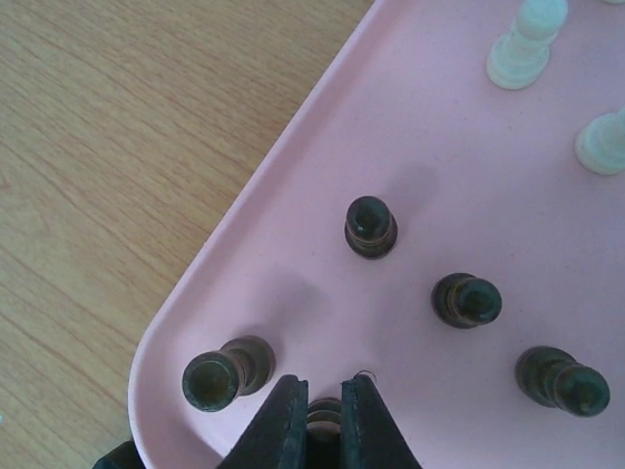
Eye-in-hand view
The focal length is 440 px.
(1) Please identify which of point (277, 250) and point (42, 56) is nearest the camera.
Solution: point (277, 250)
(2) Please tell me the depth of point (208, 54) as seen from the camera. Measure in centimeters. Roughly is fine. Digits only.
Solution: 15
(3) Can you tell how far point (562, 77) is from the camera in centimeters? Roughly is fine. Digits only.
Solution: 13
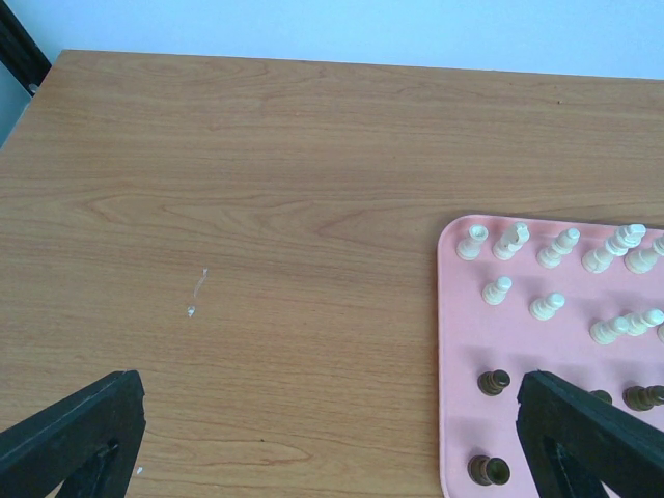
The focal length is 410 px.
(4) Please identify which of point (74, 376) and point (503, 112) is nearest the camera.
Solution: point (74, 376)
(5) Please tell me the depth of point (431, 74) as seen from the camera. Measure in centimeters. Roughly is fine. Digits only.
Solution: 42
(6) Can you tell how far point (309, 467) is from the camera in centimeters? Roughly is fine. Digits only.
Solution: 25
